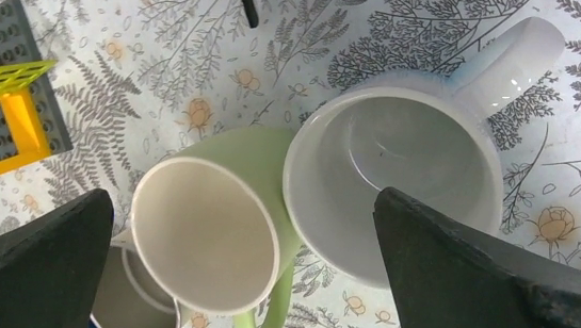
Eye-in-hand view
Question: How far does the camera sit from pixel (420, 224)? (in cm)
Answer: roughly 11.6 cm

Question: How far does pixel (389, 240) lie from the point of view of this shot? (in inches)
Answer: roughly 5.5 in

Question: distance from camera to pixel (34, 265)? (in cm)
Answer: roughly 9.2 cm

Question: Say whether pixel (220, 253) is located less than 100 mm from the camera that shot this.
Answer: no

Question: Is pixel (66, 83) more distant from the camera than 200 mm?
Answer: yes

